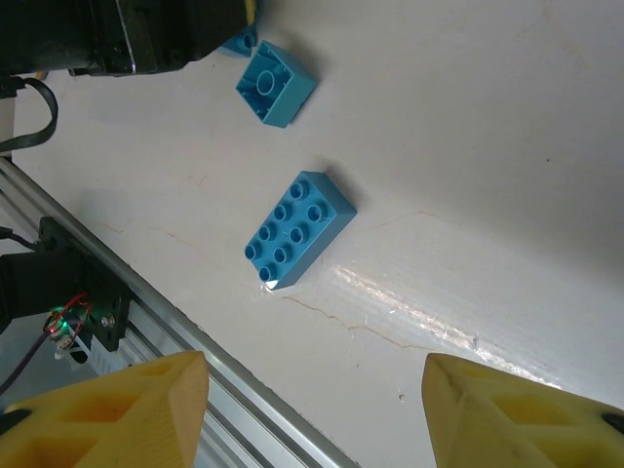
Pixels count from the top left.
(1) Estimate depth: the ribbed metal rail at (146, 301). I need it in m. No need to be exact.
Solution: 0.34
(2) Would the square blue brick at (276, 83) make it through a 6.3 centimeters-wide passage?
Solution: yep
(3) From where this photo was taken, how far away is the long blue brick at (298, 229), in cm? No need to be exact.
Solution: 20
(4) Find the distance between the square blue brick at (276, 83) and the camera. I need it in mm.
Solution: 202
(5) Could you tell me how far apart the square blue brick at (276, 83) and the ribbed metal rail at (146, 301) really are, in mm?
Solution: 234
